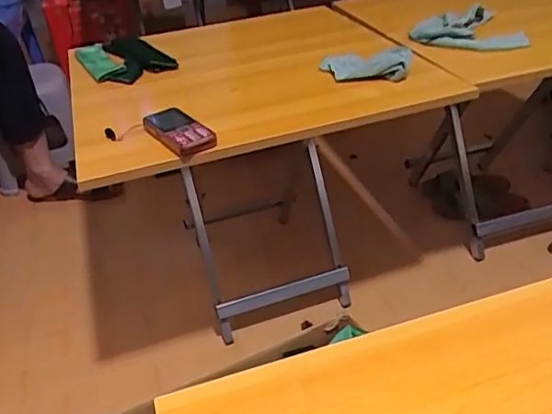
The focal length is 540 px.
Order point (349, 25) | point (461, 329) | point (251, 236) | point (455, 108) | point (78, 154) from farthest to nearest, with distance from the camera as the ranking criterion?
point (251, 236), point (455, 108), point (349, 25), point (78, 154), point (461, 329)

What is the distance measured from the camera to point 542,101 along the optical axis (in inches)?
52.15

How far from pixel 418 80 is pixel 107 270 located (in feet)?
3.175

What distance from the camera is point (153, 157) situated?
2.406ft

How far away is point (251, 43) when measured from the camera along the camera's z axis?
43.35 inches

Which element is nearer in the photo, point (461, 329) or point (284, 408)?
point (284, 408)

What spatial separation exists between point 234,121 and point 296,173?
0.512 meters

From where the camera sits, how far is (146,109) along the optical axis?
34.83 inches

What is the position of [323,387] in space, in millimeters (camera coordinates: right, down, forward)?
(34, 131, 389)

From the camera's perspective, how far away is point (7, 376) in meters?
1.135

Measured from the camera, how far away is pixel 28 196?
170.1cm

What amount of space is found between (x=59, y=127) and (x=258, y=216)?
0.815 metres

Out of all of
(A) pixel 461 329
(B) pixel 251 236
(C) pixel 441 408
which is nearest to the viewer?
(C) pixel 441 408

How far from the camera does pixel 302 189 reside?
1.357 metres

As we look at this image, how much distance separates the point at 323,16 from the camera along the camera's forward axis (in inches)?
44.83

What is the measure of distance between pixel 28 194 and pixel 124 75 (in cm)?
87.3

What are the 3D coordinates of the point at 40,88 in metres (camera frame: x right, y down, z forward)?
(-0.685, -0.343, 1.559)

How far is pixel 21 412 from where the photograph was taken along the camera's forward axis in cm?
109.6

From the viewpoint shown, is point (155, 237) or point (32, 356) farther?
point (155, 237)

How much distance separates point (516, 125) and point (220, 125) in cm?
92.8

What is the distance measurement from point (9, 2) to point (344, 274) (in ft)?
5.726

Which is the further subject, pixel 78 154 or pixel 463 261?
pixel 463 261

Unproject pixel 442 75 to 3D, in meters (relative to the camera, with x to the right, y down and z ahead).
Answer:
(0.273, -0.215, 0.883)
